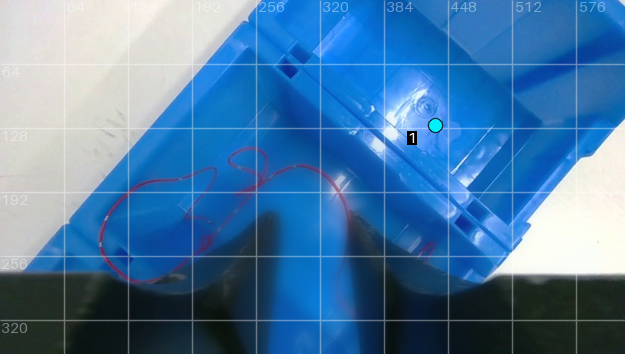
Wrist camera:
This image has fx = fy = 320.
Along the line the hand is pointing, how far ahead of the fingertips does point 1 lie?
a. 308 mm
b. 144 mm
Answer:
b
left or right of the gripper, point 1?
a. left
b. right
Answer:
b
